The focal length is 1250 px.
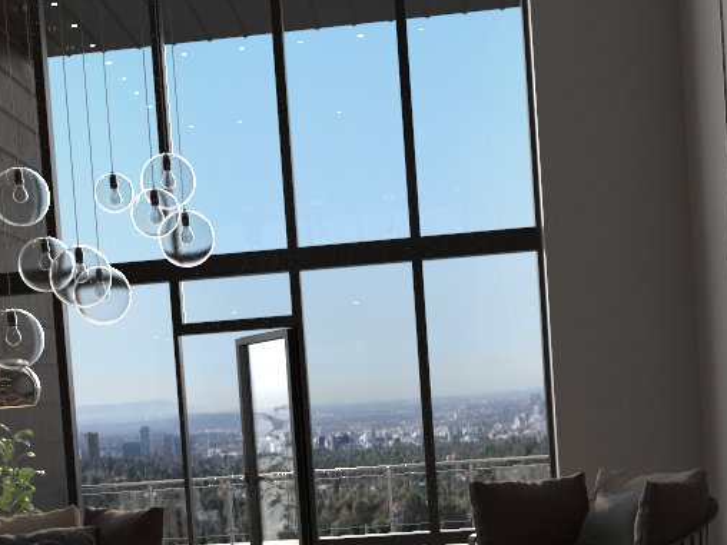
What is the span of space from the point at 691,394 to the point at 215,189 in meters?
3.58

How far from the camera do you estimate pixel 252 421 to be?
9451 mm

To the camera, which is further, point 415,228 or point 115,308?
point 415,228

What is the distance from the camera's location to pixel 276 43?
903cm

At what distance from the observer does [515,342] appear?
29.0 feet

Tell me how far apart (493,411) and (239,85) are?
9.54 feet

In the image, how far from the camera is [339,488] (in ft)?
28.8

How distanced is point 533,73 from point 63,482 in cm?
434

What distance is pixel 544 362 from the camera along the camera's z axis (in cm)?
869

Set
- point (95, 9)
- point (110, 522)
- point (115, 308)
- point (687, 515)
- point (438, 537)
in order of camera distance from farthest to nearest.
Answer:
point (95, 9)
point (438, 537)
point (110, 522)
point (687, 515)
point (115, 308)

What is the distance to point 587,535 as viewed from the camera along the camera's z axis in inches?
280

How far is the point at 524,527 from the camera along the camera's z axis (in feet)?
23.8

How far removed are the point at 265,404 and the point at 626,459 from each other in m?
2.64

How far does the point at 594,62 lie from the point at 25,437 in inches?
186

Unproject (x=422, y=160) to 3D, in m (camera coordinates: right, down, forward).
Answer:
(0.41, -0.76, 9.00)

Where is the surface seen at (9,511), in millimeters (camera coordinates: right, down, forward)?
(-2586, 1726, 8886)

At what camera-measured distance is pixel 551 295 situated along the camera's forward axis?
858 cm

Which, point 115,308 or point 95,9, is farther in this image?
point 95,9

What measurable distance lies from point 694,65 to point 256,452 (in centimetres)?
404

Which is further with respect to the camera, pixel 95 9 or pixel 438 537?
pixel 95 9

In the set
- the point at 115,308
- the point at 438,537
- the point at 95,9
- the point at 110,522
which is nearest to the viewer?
the point at 115,308

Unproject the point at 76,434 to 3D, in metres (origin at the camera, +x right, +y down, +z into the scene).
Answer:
(-2.07, 1.16, 8.91)

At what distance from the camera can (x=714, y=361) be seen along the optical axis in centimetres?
803
